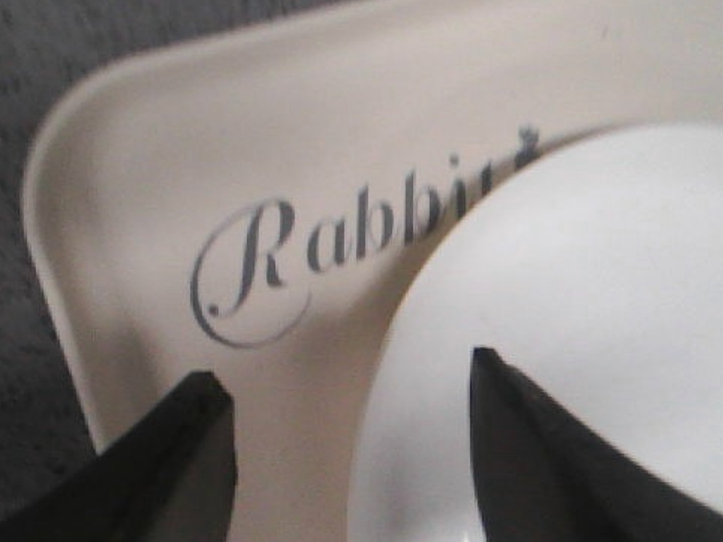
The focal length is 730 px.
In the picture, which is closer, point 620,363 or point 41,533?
point 41,533

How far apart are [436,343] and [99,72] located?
101 millimetres

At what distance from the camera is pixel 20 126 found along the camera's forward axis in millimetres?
173

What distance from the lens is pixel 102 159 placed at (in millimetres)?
173

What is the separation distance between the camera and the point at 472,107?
0.637 feet

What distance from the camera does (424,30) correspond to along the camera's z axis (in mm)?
194

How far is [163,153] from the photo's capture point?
0.177 metres

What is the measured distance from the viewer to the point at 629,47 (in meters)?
0.208

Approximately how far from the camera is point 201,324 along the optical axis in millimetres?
174

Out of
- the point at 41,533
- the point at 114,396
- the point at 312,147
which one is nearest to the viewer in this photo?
the point at 41,533

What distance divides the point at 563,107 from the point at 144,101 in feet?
0.361

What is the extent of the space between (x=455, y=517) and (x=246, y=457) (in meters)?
0.052

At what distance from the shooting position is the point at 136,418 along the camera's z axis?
0.166 metres

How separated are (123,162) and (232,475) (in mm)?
88

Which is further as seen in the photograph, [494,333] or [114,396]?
[494,333]

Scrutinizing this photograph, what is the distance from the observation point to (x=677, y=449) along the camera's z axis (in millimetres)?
194

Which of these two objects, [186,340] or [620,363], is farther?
[620,363]

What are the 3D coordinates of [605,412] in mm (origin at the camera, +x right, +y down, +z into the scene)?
(62, 36, 191)

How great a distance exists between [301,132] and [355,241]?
3.1cm

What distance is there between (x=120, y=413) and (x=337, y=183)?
75 mm

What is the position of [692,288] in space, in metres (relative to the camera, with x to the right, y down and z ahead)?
(0.090, 0.005, 0.202)

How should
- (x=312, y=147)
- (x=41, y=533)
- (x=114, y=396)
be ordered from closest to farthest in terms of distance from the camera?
(x=41, y=533) < (x=114, y=396) < (x=312, y=147)

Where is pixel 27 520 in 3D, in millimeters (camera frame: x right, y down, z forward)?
(-34, 25, 76)
